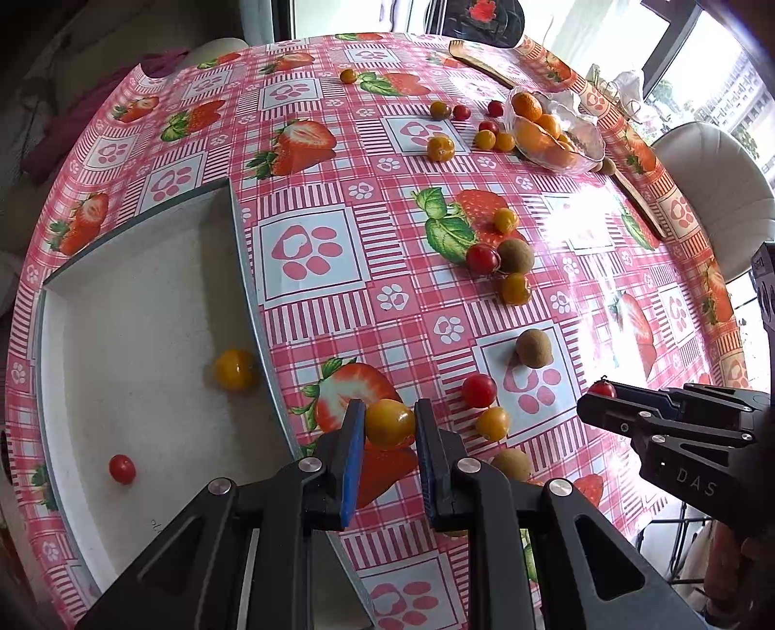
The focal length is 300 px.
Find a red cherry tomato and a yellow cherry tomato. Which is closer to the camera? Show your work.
Red cherry tomato: pixel (480, 390), depth ≈ 16.0 cm
Yellow cherry tomato: pixel (388, 418), depth ≈ 11.2 cm
Comparison: 11.2 < 16.0
Closer to the camera: yellow cherry tomato
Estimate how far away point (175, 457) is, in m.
0.134
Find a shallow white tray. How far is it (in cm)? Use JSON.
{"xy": [135, 318], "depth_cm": 15.6}
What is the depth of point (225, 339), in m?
0.162
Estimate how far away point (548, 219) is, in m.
0.228
